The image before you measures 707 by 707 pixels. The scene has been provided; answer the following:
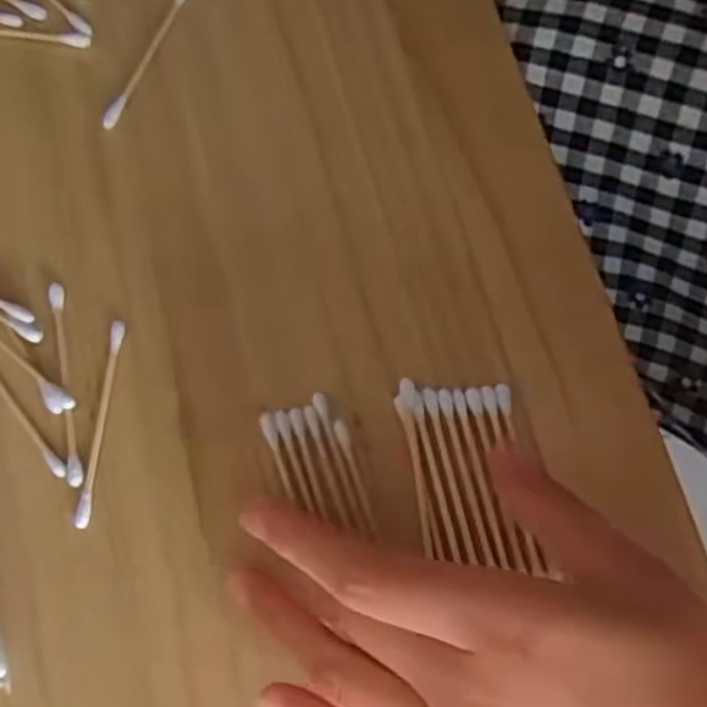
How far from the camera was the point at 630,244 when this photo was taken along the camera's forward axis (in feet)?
1.228

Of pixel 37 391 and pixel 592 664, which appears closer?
pixel 592 664

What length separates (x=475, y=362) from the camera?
30.4 cm

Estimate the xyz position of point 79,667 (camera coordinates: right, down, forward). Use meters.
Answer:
(-0.088, 0.101, 0.264)

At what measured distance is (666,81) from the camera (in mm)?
336

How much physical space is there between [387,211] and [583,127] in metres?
0.094

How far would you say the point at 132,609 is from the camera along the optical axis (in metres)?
0.270

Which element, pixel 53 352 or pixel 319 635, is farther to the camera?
pixel 53 352

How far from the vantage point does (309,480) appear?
11.19 inches

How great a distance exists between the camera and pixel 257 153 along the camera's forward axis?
0.328 metres

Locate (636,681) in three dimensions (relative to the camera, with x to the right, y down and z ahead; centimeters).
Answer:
(6.8, 7.9, 20.5)

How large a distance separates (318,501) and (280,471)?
0.054 feet

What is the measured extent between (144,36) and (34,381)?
0.479 feet

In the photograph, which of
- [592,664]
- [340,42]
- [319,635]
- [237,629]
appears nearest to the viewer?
[592,664]

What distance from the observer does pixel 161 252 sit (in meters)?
0.309

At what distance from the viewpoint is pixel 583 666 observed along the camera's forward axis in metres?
0.206

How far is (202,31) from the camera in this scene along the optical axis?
0.336 meters

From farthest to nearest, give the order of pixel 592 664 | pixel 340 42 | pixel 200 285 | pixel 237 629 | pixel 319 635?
pixel 340 42
pixel 200 285
pixel 237 629
pixel 319 635
pixel 592 664

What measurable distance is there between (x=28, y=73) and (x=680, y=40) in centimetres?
25.1

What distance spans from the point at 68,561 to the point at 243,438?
7.0 cm

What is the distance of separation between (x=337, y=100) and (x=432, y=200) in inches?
2.28

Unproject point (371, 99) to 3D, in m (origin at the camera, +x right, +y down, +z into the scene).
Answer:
(0.007, -0.101, 0.338)

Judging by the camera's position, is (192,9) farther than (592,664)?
Yes
